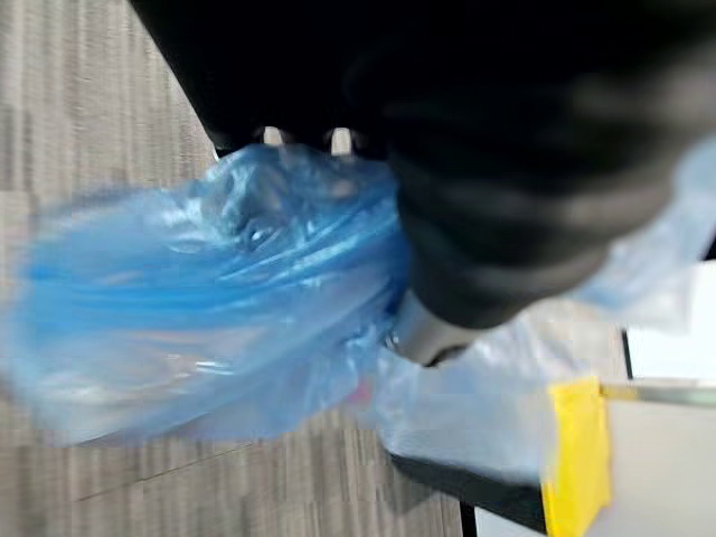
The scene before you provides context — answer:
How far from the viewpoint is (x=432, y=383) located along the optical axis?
0.147m

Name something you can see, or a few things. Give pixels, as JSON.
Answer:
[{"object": "bag", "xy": [214, 313]}]

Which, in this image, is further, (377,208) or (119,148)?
(119,148)

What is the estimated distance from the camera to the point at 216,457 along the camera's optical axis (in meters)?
0.584

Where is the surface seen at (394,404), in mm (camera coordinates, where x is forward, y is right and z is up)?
(129, 10, -43)

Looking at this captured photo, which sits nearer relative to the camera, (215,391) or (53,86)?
(215,391)

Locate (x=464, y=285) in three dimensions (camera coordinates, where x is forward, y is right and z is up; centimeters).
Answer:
(7.1, 2.0, 0.1)

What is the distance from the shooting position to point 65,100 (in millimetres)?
489

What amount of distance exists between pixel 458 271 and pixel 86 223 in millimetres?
123

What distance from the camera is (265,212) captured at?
11.2cm

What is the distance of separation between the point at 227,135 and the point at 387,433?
118 millimetres

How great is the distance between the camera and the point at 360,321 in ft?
0.360

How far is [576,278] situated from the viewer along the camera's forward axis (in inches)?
2.48

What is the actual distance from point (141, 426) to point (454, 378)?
0.122 m

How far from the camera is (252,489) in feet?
2.038

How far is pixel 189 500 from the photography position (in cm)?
55.1

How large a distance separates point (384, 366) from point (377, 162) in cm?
6.6

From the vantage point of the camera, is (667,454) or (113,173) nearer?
(113,173)
